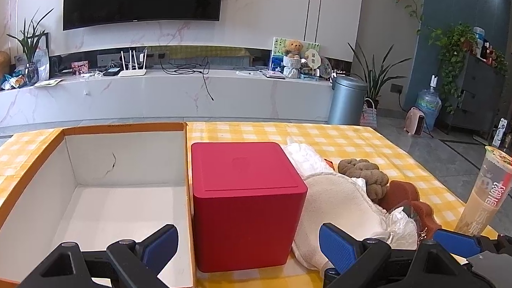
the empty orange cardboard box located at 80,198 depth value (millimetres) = 362
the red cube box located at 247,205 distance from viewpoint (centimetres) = 25
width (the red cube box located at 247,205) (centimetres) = 11
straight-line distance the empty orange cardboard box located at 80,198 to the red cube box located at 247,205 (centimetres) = 29
